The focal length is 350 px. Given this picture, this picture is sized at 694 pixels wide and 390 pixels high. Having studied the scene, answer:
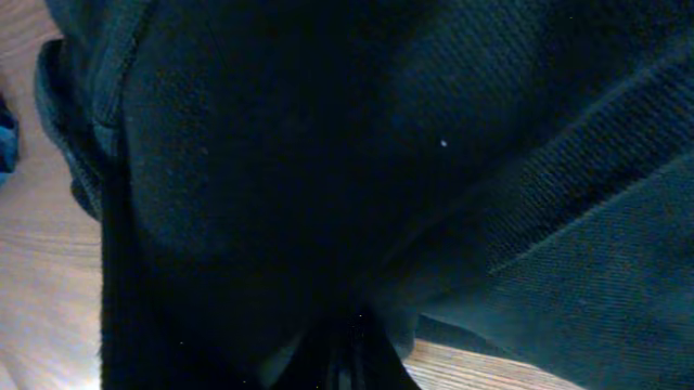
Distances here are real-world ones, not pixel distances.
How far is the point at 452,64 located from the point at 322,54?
3.6 centimetres

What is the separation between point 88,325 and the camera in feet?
1.163

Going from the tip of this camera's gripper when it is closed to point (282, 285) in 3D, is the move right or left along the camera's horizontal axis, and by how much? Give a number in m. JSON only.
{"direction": "left", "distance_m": 0.020}

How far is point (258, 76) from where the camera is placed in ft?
0.353

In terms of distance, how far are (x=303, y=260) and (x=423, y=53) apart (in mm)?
72

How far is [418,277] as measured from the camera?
0.375 feet

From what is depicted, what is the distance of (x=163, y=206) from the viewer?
125 millimetres

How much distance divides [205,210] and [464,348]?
0.371 ft

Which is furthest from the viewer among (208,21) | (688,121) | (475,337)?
(475,337)

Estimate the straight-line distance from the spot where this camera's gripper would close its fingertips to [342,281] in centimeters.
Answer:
2.1

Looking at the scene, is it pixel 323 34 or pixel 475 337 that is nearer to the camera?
pixel 323 34

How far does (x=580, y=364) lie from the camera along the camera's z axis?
114 millimetres

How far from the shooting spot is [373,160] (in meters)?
0.107

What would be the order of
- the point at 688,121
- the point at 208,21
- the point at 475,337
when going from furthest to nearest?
the point at 475,337, the point at 208,21, the point at 688,121

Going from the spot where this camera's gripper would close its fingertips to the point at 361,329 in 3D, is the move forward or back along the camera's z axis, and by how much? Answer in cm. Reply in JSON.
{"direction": "back", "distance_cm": 1.9}

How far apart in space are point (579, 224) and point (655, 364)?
0.170 ft

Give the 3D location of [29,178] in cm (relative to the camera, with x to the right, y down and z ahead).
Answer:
(-27.4, -1.4, 30.4)

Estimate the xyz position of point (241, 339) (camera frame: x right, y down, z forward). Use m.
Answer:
(-0.035, 0.049, 0.118)

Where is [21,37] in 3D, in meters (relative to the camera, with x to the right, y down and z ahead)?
(-0.216, -0.105, 0.234)

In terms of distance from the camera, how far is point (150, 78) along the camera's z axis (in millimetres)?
120

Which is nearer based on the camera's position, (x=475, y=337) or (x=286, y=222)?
(x=286, y=222)

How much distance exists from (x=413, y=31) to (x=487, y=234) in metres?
0.062

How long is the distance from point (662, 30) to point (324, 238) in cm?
9.8

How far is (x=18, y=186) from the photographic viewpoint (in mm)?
322

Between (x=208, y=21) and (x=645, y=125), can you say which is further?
(x=208, y=21)

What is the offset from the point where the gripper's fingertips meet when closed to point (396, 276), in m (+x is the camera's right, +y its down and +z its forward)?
(0.017, -0.008, 0.020)

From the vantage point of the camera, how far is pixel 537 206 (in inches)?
3.91
